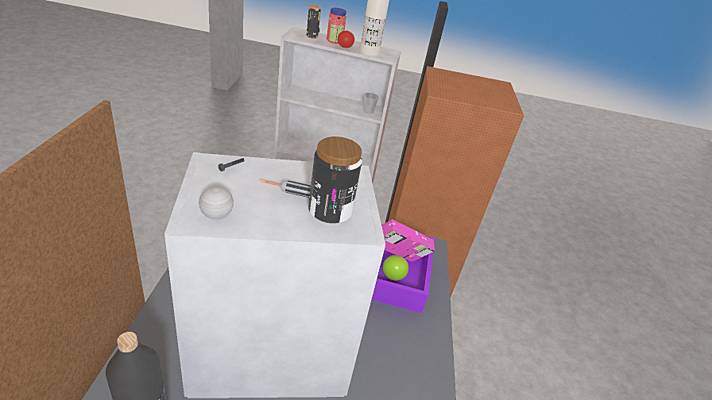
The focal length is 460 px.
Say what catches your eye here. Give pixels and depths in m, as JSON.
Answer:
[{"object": "box", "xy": [406, 241], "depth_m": 1.323}, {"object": "bottle", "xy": [134, 371], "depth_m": 0.791}, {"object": "ball", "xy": [216, 202], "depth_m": 0.759}, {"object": "jar", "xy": [334, 179], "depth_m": 0.769}]

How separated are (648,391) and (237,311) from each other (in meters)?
2.246

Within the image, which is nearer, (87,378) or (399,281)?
(399,281)

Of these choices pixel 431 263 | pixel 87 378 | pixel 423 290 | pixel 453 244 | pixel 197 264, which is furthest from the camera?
pixel 453 244

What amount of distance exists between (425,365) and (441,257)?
0.433 metres

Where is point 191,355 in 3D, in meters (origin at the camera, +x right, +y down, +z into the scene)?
(-0.335, 0.316, 0.939)

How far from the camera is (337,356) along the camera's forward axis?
0.991 meters

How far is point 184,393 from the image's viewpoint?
3.360 feet

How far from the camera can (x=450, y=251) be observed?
2.314 m

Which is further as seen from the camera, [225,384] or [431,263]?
[431,263]

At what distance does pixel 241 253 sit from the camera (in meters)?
0.785

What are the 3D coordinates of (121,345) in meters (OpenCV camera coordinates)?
(-0.389, 0.243, 0.768)

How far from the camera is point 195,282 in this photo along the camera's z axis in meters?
0.817

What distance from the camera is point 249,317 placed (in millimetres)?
885

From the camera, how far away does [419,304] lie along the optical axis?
1315 millimetres

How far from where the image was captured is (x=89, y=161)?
1.430 metres

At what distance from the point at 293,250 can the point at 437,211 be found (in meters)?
1.473

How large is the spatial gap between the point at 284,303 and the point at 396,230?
49.1cm
